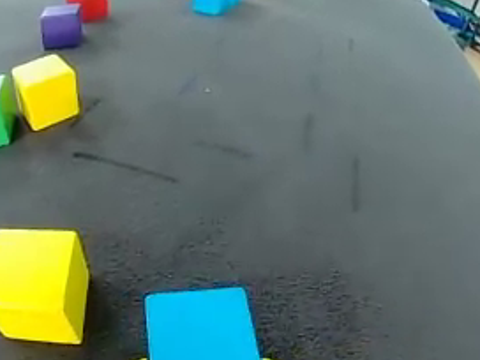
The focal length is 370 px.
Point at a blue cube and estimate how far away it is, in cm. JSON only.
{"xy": [203, 357], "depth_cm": 9.1}
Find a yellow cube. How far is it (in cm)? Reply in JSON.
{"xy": [32, 293], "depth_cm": 10.3}
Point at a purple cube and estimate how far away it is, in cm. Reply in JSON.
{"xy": [62, 30], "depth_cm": 24.6}
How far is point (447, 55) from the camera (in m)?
0.39
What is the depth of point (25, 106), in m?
0.18
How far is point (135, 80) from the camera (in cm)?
23.4
